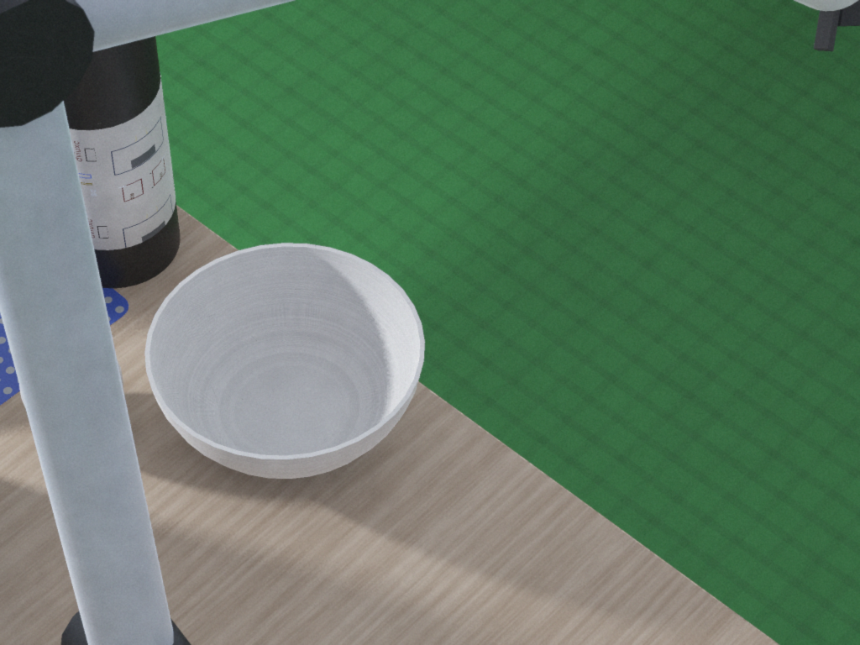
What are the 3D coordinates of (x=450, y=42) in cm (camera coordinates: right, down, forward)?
(2.7, -36.2, 295.2)

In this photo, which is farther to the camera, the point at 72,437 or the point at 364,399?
the point at 364,399

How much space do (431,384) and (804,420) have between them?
0.42 meters

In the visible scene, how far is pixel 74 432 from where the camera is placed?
3.396 feet

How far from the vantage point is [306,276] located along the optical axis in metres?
1.53

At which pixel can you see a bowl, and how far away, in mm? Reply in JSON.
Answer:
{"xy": [285, 359], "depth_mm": 1534}

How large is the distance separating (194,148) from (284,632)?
1.50 meters

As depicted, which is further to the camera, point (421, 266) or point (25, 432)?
point (421, 266)

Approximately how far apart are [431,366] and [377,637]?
121.5cm

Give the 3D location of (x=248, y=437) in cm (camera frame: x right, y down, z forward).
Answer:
(-11.9, 7.6, 149.3)

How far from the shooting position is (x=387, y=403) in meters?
1.49

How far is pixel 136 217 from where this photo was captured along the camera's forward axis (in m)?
1.53

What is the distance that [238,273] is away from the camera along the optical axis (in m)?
1.52

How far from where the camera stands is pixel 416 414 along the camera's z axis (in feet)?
4.96

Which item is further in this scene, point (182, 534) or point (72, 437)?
point (182, 534)

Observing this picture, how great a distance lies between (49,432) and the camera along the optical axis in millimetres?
1039

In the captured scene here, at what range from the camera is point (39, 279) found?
0.95 meters

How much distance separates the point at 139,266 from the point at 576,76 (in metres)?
1.42
